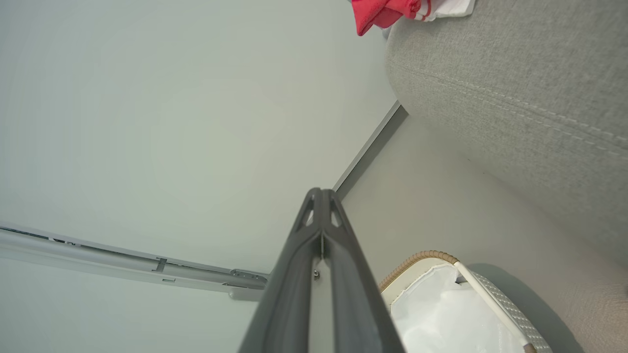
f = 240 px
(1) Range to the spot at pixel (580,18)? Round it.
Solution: 13 centimetres.
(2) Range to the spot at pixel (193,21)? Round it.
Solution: 53 centimetres.
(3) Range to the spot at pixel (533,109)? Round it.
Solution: 16 centimetres.
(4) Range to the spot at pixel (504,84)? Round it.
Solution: 18 centimetres.
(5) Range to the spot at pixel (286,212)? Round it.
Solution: 90 centimetres.
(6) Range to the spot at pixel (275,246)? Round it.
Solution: 99 centimetres.
